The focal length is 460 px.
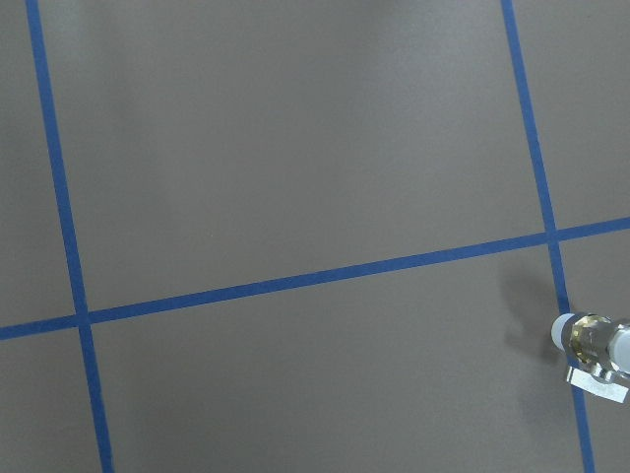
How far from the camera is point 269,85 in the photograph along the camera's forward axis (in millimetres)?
384

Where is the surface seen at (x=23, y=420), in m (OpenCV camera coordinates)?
(-0.236, 0.147, 0.368)

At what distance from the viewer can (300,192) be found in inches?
15.16

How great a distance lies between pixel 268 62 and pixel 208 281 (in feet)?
0.623

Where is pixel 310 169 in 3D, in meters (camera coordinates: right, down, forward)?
(-0.004, -0.058, 0.386)

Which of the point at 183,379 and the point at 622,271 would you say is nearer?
the point at 183,379

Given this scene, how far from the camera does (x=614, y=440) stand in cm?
40.0

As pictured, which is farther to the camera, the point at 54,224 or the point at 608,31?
the point at 608,31

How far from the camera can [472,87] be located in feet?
1.300

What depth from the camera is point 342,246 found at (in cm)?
38.7

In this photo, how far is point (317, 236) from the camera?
0.386 metres

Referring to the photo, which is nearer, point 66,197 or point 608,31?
point 66,197

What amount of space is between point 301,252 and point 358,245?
0.049 meters

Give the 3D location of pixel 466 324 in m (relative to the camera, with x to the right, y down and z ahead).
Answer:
(0.130, 0.074, 0.393)

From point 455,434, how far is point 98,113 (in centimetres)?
40.2

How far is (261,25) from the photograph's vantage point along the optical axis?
1.261 ft

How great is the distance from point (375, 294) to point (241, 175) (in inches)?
5.93

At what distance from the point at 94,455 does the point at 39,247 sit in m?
0.175

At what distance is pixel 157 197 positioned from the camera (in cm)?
37.7

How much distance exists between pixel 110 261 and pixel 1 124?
0.142 meters

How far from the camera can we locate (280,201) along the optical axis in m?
0.384
